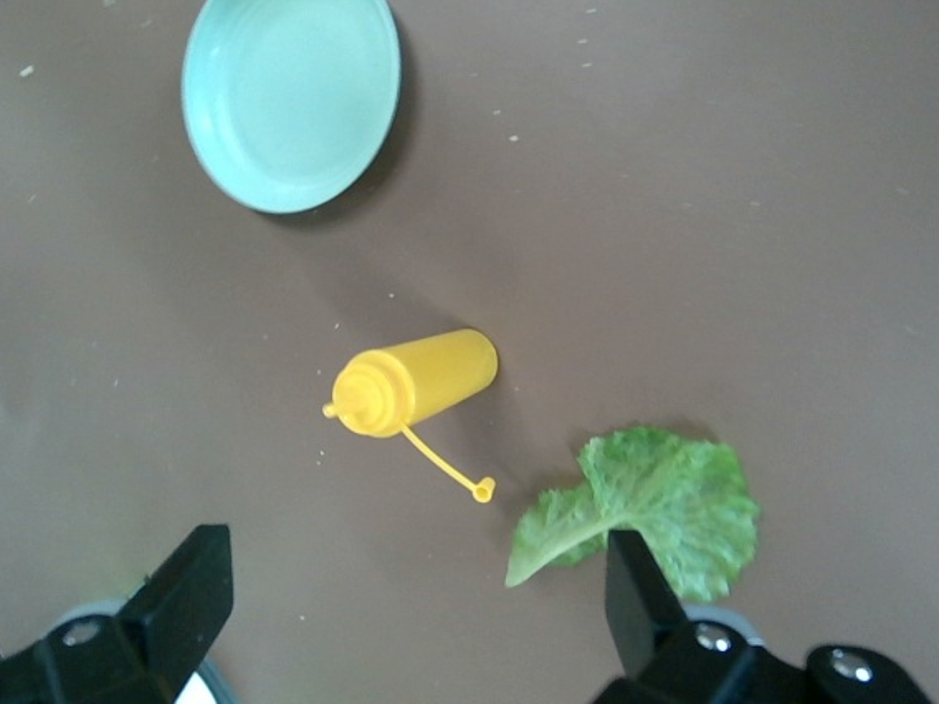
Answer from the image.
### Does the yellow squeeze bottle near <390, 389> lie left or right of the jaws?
left

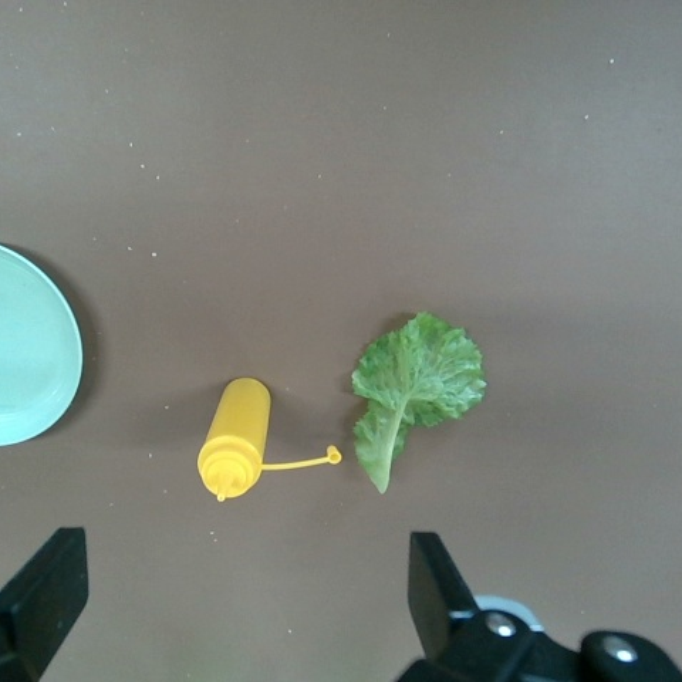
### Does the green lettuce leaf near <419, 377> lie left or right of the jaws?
right

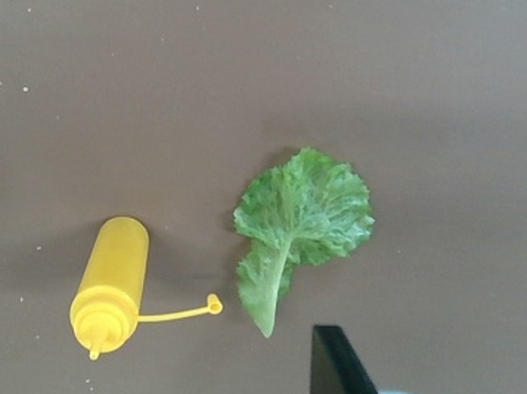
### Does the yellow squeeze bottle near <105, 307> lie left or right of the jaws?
left

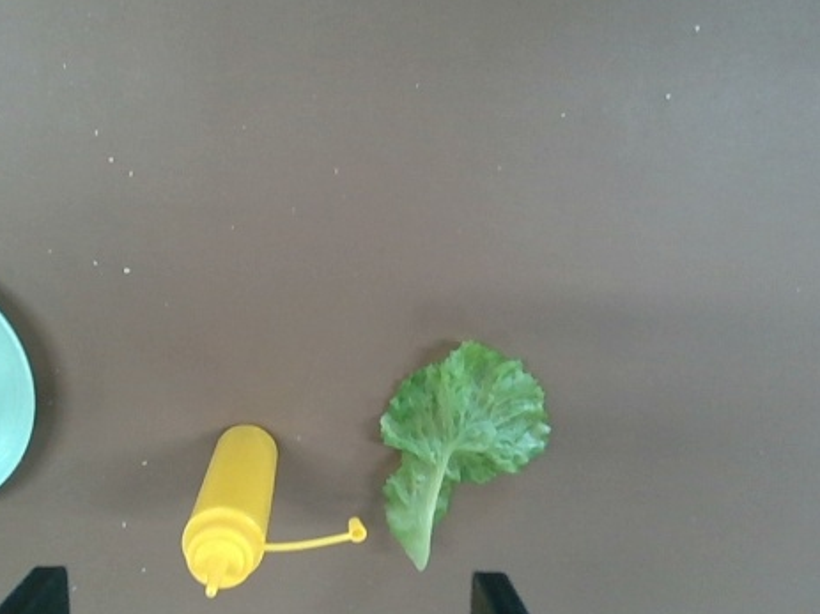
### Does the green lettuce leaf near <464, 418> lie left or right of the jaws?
right

